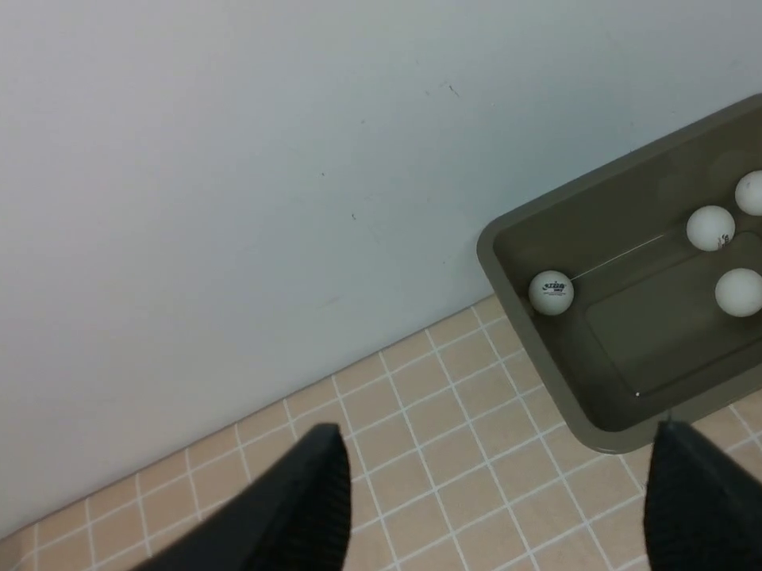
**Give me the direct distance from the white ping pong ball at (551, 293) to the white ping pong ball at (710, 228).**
~14.9 cm

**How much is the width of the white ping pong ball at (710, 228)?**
~4.0 cm

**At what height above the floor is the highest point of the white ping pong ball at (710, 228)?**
~3.6 cm

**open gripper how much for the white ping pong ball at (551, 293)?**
~3.9 cm

